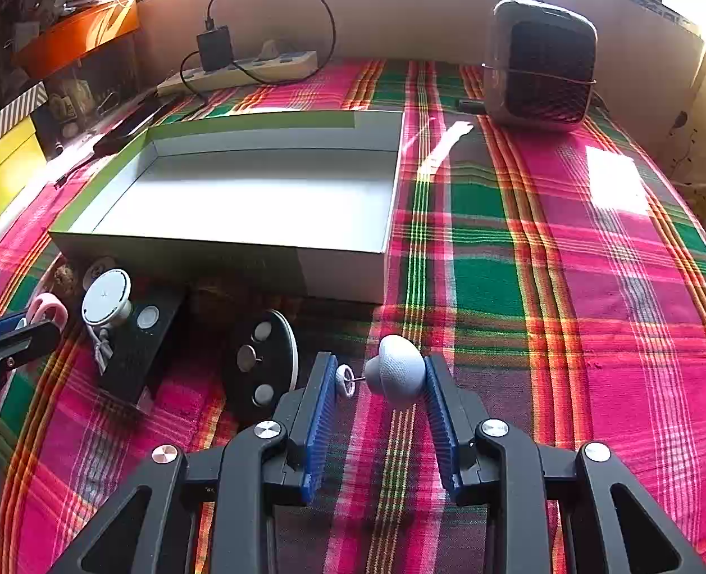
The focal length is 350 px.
Estimate the camera's range to the spot at <404, 157>. Answer in a sentence.
=> In camera coordinates, the spot at <404, 157> has a depth of 0.25m.
How far does the camera sit from the plaid cloth @ <614, 186>? Answer in a sentence.
=> Seen from the camera, the plaid cloth @ <614, 186> lies at a depth of 0.23m.
Nearer to camera: the spot at <646, 357>, or the spot at <476, 229>? Answer in a sentence.
=> Comparing how far the spot at <646, 357> and the spot at <476, 229> are from the camera, the nearer is the spot at <646, 357>.
